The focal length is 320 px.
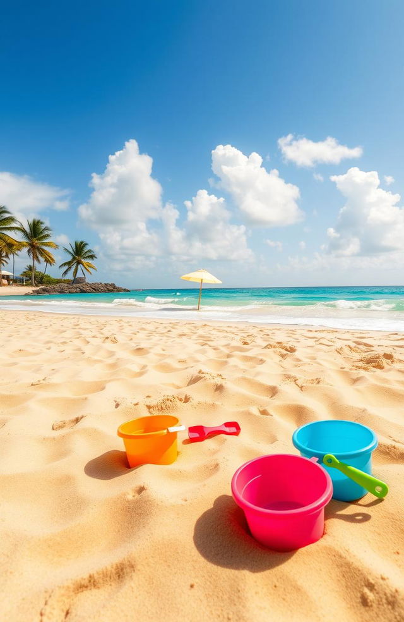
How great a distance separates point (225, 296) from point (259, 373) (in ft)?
97.5

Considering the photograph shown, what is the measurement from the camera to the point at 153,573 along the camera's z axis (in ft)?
3.19

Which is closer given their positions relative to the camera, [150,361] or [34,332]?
[150,361]

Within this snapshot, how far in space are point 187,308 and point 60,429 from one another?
1327 centimetres

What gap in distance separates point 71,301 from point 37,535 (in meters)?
22.6

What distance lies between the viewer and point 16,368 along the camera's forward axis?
3.17 metres

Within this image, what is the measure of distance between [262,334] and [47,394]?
12.8 feet

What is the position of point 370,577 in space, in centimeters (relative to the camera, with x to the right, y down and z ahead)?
(49, 77, 93)

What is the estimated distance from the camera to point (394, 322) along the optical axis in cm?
807

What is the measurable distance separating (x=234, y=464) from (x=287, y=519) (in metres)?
0.60

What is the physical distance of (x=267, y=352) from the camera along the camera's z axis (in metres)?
3.77

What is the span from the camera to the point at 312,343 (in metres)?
4.53

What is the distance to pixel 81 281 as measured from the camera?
4394cm

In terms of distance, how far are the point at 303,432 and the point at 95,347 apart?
333cm

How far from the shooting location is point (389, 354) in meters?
3.58

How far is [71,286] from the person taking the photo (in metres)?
38.6

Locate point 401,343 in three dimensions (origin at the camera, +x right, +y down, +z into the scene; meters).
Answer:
(2.88, 0.47, 4.60)

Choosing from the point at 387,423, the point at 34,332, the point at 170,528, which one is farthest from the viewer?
the point at 34,332

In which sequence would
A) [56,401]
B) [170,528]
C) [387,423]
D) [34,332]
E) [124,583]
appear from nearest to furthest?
[124,583] < [170,528] < [387,423] < [56,401] < [34,332]

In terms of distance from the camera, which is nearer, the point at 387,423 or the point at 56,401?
the point at 387,423

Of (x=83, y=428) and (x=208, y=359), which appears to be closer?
(x=83, y=428)

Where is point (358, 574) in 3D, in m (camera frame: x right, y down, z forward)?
(0.46, 0.77, 0.94)

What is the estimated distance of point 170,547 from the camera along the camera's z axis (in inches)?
41.6
